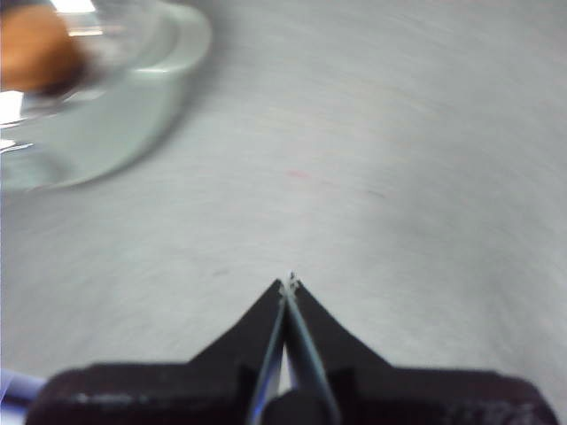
(1) I want to know how far the spot at (x=343, y=223) is from the camera. Give it in centimetres.
Solution: 43.5 centimetres
(2) I want to know how far the spot at (x=149, y=220) is from the camera. Give it in centimetres.
Solution: 41.4 centimetres
(3) I want to know how far the spot at (x=319, y=294) is from the camera. Give it in centimetres.
Solution: 41.1 centimetres
(4) I want to know how far the spot at (x=46, y=184) is from the camera. Give it in centimetres.
Solution: 35.0 centimetres
(5) I want to know how far the spot at (x=458, y=372) is from the camera. Give it in centimetres.
Solution: 5.9 centimetres
(6) I want to know how far the spot at (x=492, y=70) is from the camera. Give it in centimetres.
Solution: 51.4 centimetres
(7) Find the real distance, not the image one, between the spot at (x=29, y=273) and the spot at (x=149, y=220). Give it in centimetres.
Solution: 12.0 centimetres
(8) how far the spot at (x=46, y=184) from the spot at (x=343, y=223)
Give it in centimetres.
Solution: 28.6 centimetres
